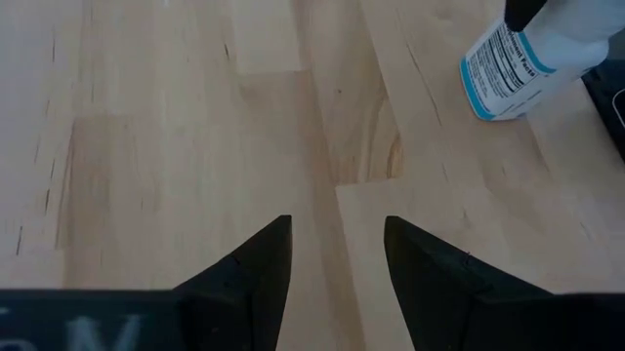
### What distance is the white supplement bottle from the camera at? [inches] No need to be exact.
6

